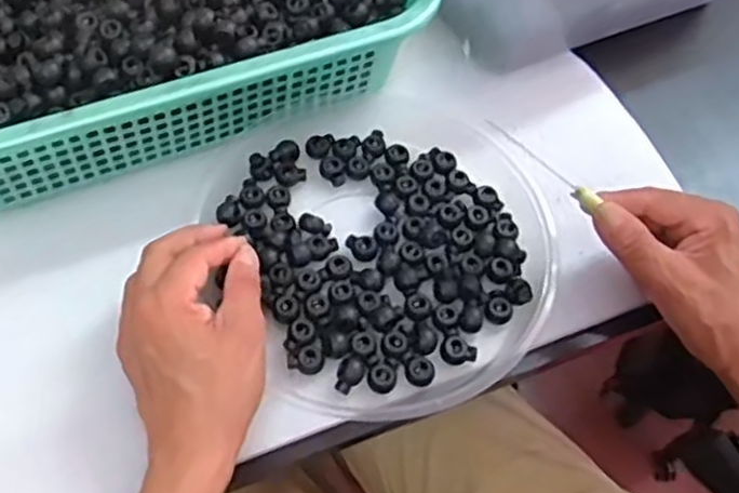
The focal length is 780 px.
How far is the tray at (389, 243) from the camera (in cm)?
51.7
